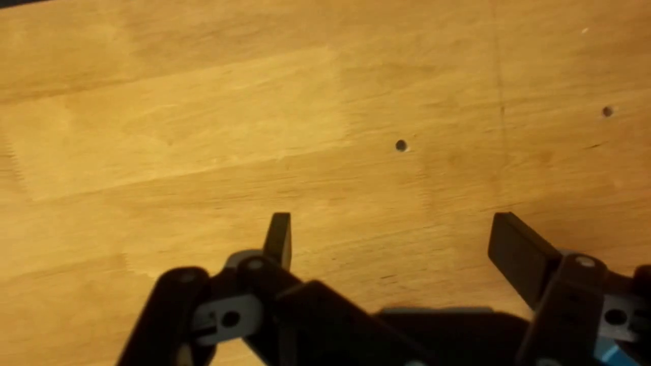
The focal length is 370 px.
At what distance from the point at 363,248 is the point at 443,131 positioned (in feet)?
0.367

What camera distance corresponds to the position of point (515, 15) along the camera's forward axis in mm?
268

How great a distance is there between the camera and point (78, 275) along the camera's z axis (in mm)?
316

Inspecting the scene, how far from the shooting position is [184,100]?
0.285m

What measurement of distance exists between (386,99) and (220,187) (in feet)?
0.481

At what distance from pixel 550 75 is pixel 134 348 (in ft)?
1.005

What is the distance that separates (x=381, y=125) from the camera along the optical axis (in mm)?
285

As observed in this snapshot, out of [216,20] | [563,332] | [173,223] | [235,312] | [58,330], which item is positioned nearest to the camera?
[563,332]

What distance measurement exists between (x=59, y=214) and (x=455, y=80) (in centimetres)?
33.2

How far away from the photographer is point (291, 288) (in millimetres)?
96

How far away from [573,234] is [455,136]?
4.89 inches

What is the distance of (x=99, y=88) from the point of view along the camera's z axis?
285mm

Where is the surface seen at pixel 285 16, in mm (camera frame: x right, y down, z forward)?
(-30, -123, 272)

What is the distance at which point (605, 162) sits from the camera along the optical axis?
11.25 inches

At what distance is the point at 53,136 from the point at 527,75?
36.5 cm

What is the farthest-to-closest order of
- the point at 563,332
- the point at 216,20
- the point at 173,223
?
the point at 173,223, the point at 216,20, the point at 563,332

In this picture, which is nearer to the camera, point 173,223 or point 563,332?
point 563,332

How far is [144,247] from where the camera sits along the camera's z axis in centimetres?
30.9

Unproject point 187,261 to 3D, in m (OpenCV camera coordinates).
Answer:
(-0.116, 0.064, 0.311)

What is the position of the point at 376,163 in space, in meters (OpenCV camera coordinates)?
(0.039, -0.016, 0.291)

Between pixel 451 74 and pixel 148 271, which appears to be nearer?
pixel 451 74

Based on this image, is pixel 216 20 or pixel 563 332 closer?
pixel 563 332

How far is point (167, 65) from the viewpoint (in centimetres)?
28.1
